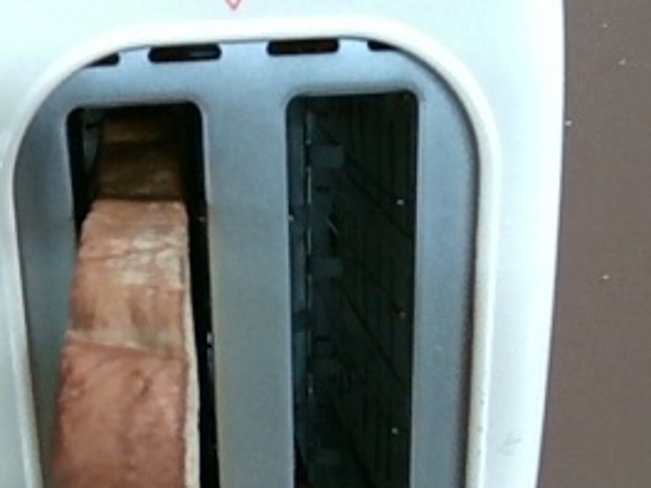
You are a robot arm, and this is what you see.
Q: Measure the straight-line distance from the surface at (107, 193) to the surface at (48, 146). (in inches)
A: About 0.6 inches, straight-line.
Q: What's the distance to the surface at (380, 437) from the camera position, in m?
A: Roughly 0.215 meters.
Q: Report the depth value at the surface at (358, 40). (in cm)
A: 17.8 centimeters, roughly.
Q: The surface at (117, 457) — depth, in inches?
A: 4.7 inches.
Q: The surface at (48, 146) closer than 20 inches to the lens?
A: Yes.
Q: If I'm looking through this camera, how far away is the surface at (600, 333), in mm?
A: Roughly 391 millimeters from the viewpoint.
